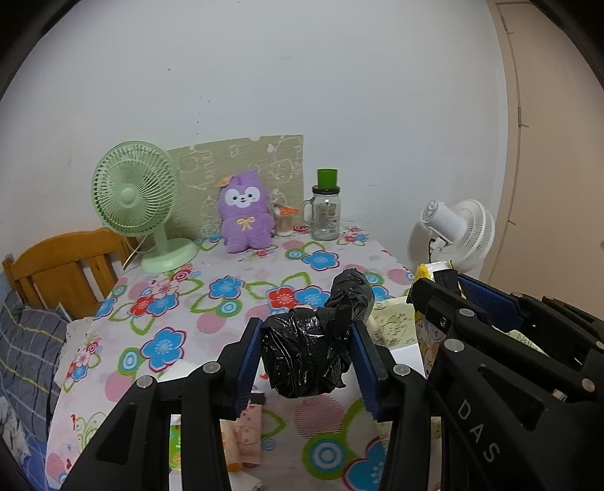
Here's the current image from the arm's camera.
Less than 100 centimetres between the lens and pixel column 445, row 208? Yes.
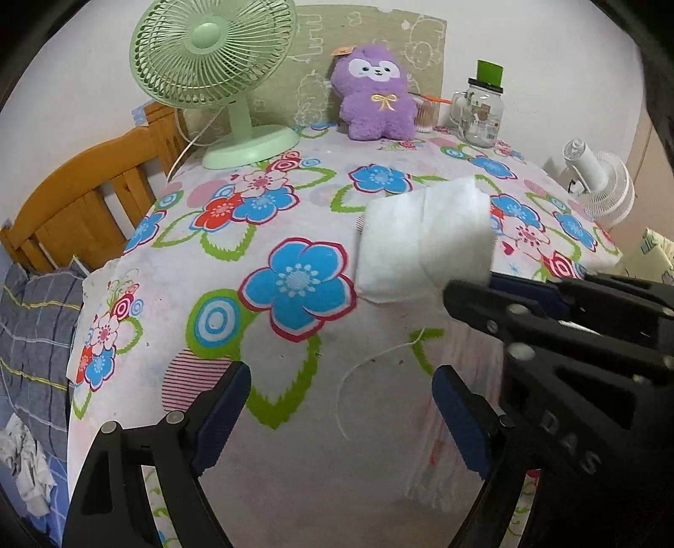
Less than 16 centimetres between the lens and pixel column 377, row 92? No.
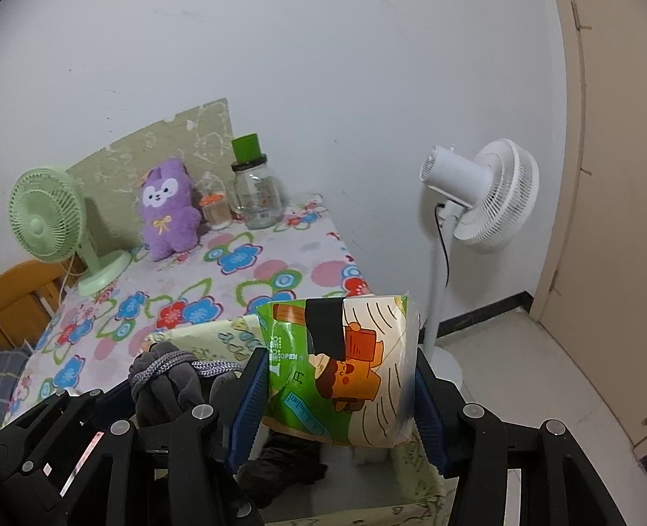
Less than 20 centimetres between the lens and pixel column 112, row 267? No.
